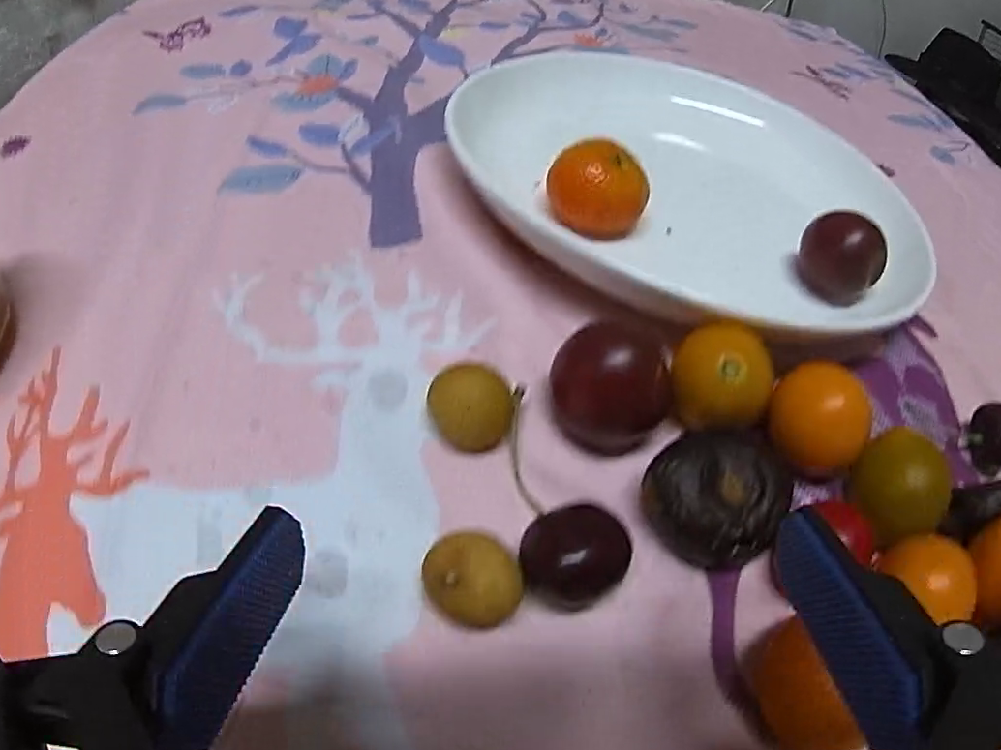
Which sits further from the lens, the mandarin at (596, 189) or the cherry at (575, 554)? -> the mandarin
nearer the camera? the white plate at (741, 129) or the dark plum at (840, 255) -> the dark plum
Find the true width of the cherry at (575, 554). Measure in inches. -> 1.2 inches
